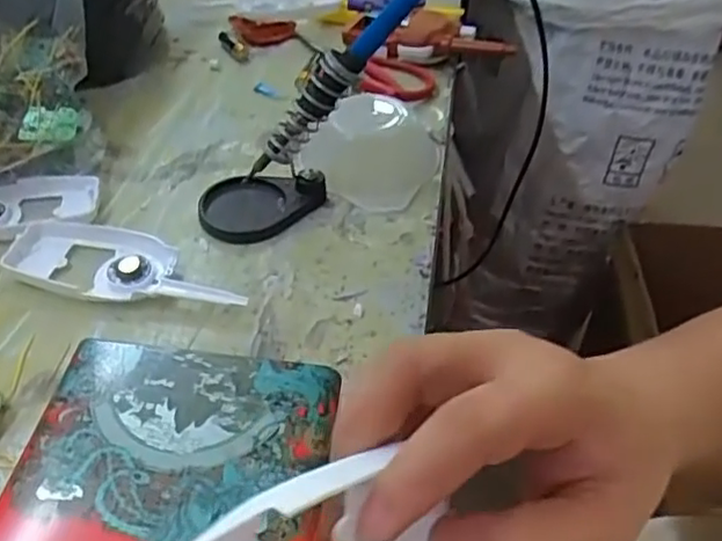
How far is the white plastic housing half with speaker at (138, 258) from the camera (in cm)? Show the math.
Endpoints: (1, 267), (241, 295)
Physical span ~ 16.1 cm
Apparent span = sqrt((241 - 1)**2 + (295 - 267)**2) = 242 px
Focal length ~ 710 px
Distance = focal length * physical span / apparent span = 710 * 16.1 / 242 = 47.2 cm
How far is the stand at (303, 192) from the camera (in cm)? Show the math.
Endpoints: (359, 69), (217, 240)
Physical span ~ 15.3 cm
Apparent span = sqrt((359 - 217)**2 + (240 - 69)**2) = 222 px
Distance = focal length * physical span / apparent span = 710 * 15.3 / 222 = 48.9 cm
